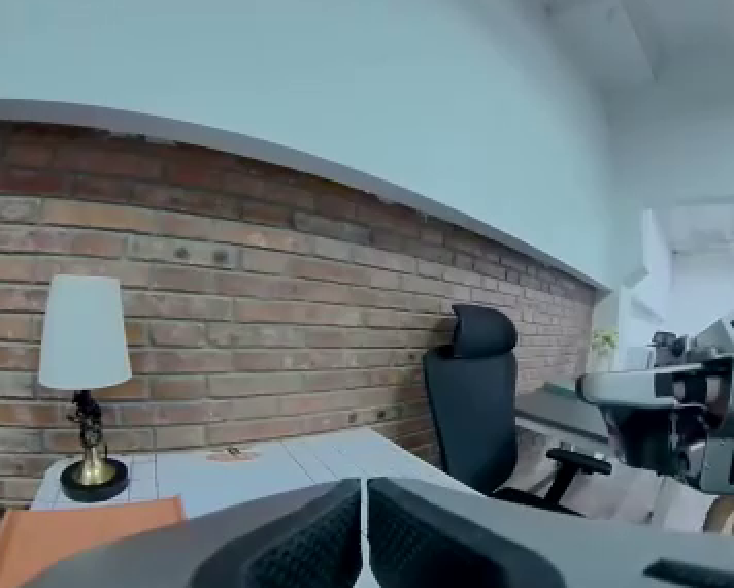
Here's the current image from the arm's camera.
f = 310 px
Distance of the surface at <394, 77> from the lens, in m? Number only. 0.778
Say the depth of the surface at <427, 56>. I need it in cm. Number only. 85.4
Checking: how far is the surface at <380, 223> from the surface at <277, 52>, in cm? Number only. 52.2
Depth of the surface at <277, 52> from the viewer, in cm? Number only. 59.0
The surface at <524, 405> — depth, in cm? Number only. 125.8
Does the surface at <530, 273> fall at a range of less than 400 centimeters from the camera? yep
